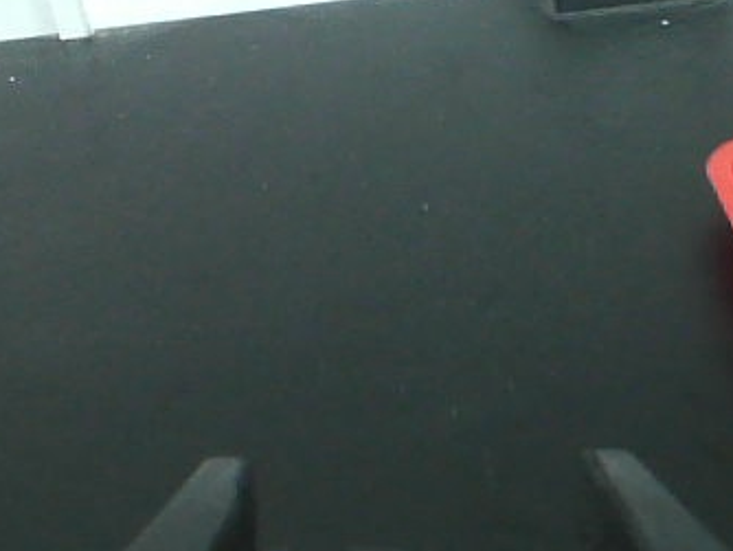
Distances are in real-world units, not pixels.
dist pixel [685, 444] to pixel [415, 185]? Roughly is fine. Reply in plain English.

It comes to 11 inches.

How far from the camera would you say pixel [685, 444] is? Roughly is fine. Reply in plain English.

It's about 20 inches away.

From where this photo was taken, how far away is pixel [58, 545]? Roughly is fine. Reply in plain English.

About 21 inches from the camera.

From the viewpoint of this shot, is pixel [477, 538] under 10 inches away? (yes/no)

No.

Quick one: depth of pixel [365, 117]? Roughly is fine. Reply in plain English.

It's roughly 32 inches from the lens.

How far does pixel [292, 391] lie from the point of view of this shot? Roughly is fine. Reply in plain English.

Roughly 23 inches from the viewpoint.

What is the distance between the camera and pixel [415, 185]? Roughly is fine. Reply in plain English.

Somewhere near 28 inches.

